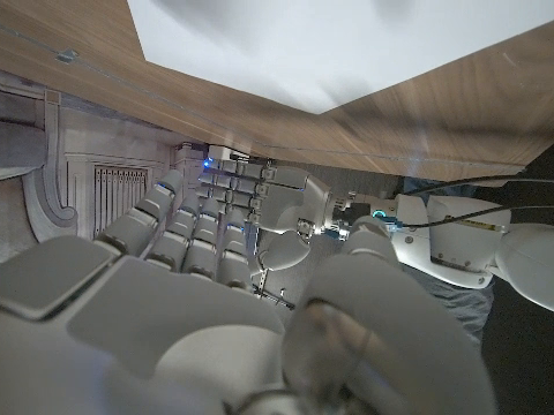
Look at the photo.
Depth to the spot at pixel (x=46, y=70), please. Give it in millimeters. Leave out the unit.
372
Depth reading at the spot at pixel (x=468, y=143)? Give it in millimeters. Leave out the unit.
354
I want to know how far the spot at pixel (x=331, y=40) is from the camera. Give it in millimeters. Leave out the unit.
189
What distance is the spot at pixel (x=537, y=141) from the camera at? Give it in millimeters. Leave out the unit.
307
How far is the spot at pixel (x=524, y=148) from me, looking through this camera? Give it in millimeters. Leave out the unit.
334
